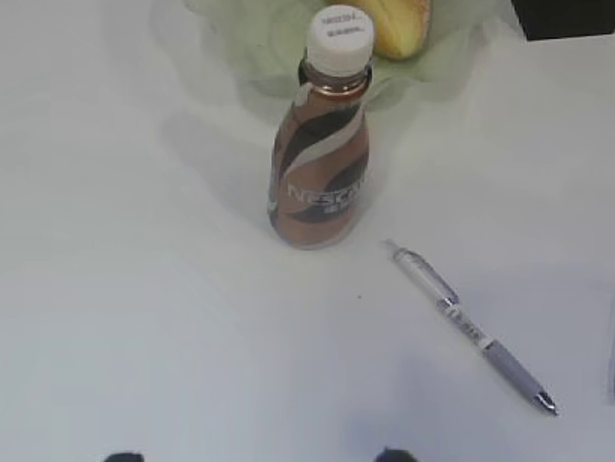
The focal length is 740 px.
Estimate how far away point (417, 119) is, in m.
0.53
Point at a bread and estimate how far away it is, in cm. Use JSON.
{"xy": [398, 0], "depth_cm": 51.3}
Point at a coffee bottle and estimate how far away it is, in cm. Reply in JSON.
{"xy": [321, 147], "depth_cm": 39.7}
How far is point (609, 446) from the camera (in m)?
0.43
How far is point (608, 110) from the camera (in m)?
0.54
